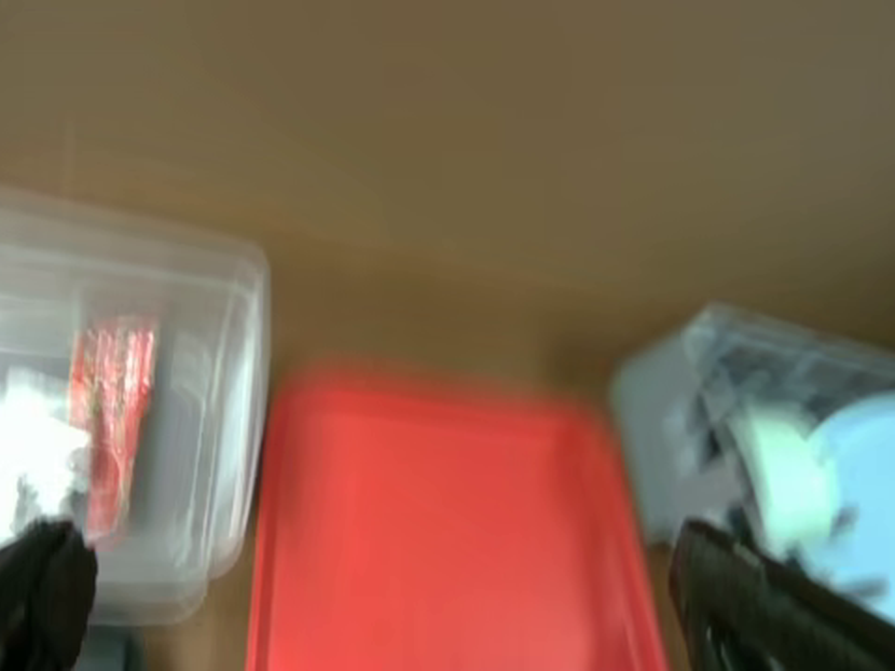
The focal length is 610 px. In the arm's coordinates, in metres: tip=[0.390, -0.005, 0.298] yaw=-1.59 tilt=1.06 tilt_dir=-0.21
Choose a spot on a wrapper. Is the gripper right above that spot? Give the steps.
Wrapper: pixel (114, 420)
Spot straight below the gripper: below the image
Gap right in the image ≈ -0.078 m
Gap up in the image ≈ 0.139 m
Image right, in the arm's axes = (cos(yaw), sin(yaw)) = (cos(-1.59), sin(-1.59)) = (-0.019, -1.000)
Image up, in the arm's axes = (-sin(yaw), cos(yaw)) = (1.000, -0.019)
Move = gap right × image right + gap up × image up = -0.078 × (-0.019, -1.000) + 0.139 × (1.000, -0.019) = (0.140, 0.075) m
Target = tip + move = (0.390, -0.005) + (0.140, 0.075) = (0.530, 0.070) m
Length of the move = √(0.140² + 0.075²) = 0.159 m
Lined up (within 0.02 m)? 0.159 ≥ 0.02, so no
